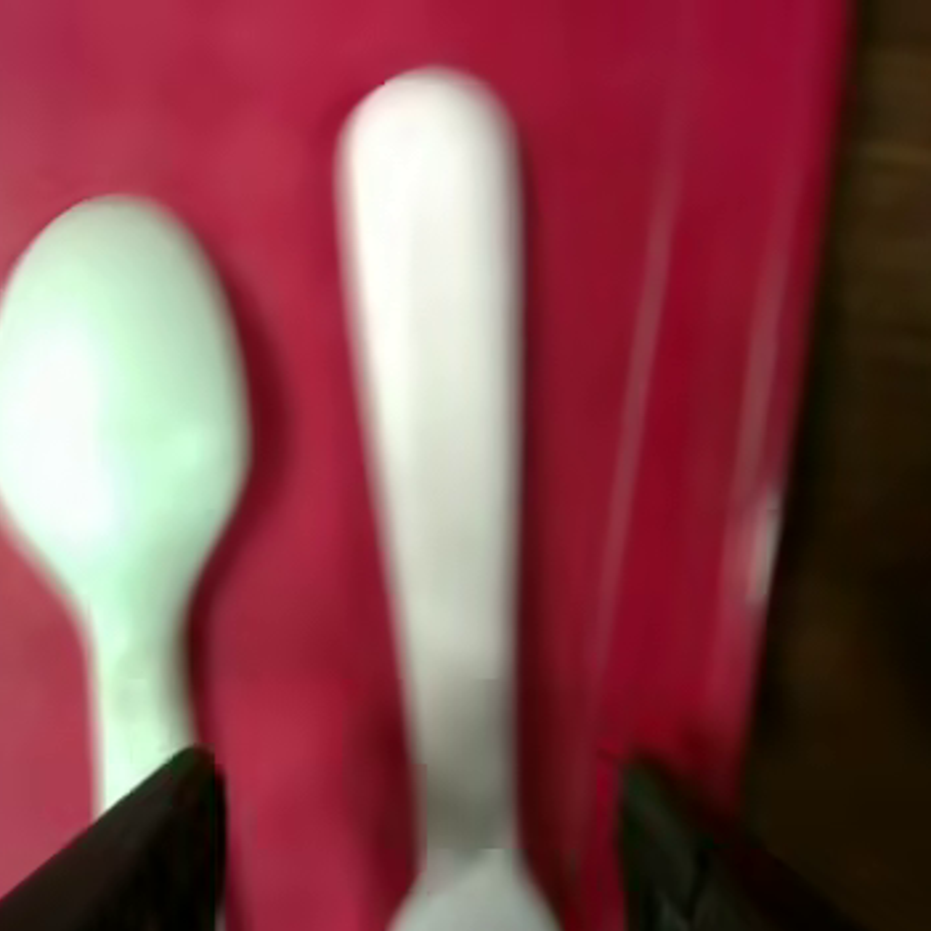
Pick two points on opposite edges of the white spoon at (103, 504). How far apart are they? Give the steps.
True size ≈ 3.2 cm
Opposite edges: (1, 519), (240, 485)
Apparent size = √((240 - 1)² + (519 - 485)²) = 241 px
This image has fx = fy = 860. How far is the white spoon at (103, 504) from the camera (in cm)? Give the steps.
Distance from the camera = focal length · true size / apparent size = 860 · 3.2 / 241 = 11.4 cm
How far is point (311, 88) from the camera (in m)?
0.119
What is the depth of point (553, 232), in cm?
12.0
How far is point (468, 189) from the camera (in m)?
0.112
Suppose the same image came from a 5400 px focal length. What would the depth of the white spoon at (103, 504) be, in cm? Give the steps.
Distance from the camera = focal length · true size / apparent size = 5400 · 3.2 / 241 = 71.7 cm
